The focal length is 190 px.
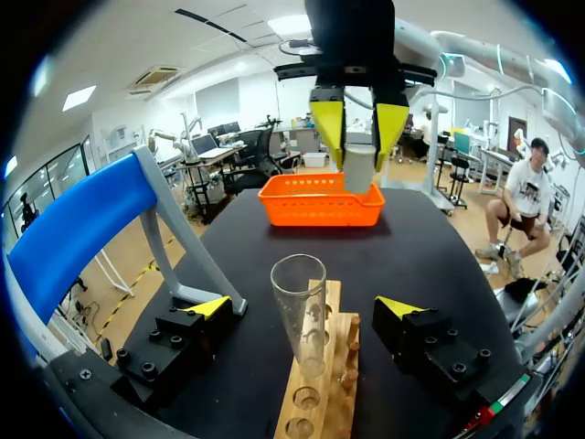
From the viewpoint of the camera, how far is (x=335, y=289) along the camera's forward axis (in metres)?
0.21

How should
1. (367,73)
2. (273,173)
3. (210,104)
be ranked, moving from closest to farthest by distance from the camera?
1. (367,73)
2. (273,173)
3. (210,104)

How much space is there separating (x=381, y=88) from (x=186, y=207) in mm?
3102

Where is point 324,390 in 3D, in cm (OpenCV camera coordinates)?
(2.6, 18.1, 15.9)

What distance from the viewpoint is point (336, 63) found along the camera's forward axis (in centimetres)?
10.7

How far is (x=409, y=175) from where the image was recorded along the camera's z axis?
9.719 feet

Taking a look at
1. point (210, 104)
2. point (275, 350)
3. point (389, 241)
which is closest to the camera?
point (275, 350)

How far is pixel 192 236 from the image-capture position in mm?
213

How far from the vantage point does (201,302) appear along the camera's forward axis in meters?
0.29

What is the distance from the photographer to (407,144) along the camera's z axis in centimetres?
376.5

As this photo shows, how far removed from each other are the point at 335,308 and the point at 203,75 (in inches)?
199.42

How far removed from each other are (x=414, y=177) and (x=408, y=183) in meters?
0.69

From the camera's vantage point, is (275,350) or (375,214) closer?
(275,350)

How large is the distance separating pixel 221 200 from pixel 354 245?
2.43m

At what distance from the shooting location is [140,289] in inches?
49.61

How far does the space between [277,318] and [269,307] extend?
0.084ft

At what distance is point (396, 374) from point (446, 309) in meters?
0.14

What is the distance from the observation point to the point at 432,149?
1771mm

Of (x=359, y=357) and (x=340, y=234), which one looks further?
(x=340, y=234)

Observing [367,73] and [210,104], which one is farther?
[210,104]

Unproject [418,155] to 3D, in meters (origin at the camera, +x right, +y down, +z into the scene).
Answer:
(2.803, -1.783, 3.829)

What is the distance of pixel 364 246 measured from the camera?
1.294 feet

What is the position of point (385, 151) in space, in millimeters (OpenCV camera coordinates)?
(45, -42, 92)
